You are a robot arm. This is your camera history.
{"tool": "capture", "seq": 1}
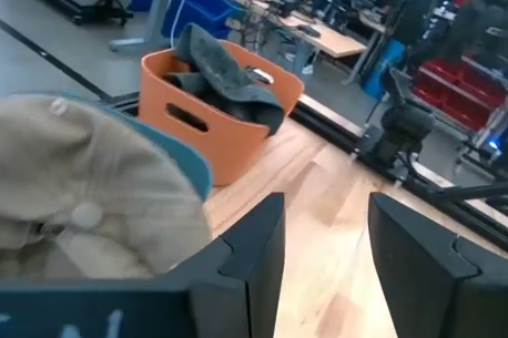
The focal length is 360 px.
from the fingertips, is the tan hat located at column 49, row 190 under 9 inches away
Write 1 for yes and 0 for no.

1

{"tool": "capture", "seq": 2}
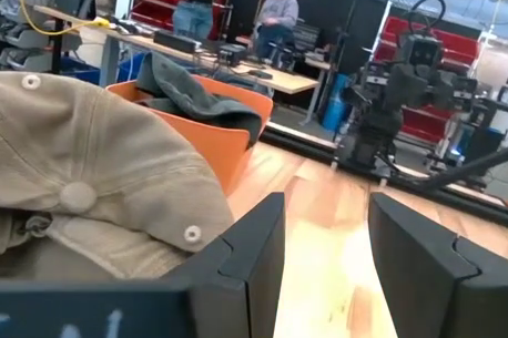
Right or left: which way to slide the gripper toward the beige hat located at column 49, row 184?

Left.

